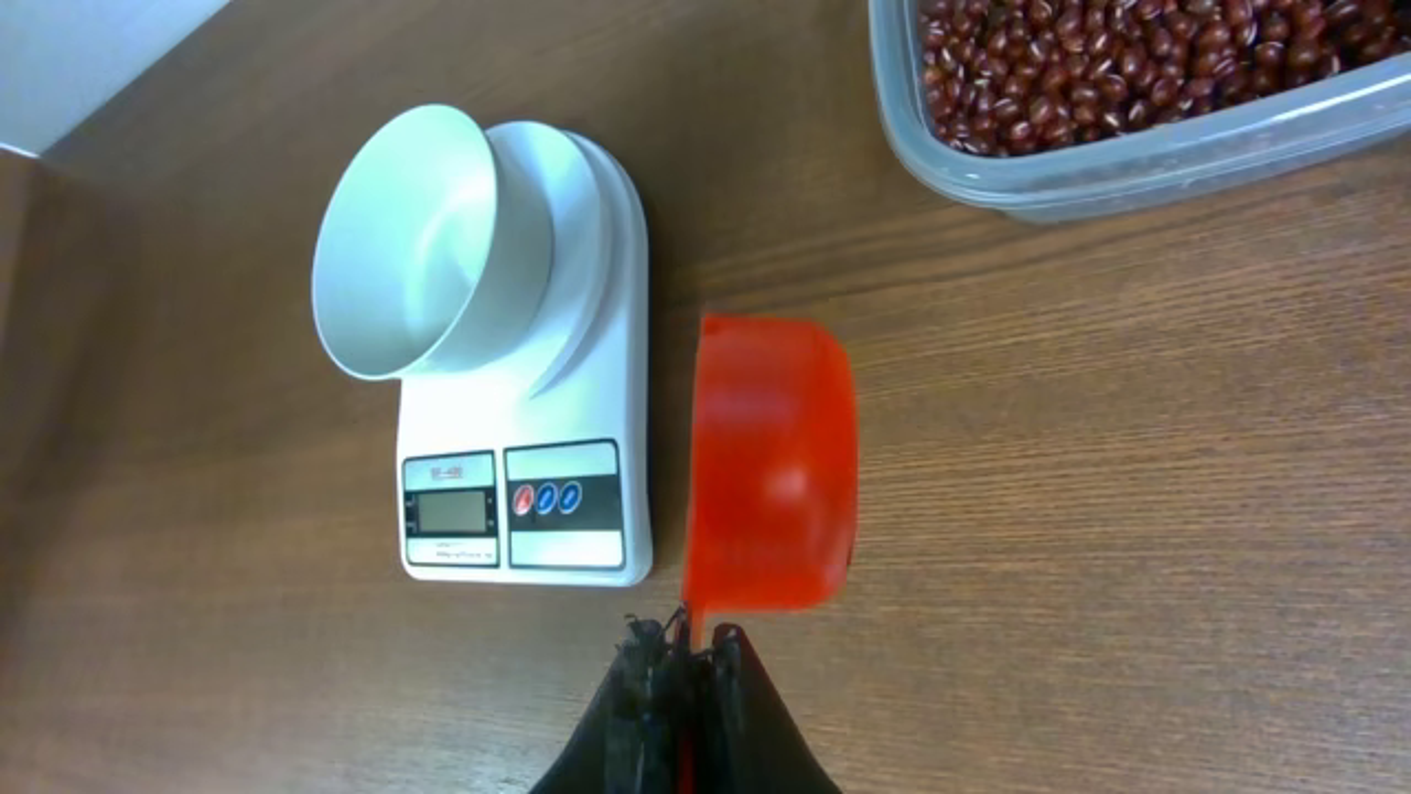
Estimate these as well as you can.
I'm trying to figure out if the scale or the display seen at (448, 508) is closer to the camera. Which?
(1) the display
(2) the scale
2
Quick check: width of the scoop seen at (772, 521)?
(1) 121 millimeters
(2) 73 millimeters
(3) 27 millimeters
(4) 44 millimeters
3
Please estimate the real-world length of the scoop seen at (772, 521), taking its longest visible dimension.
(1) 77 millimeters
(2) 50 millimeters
2
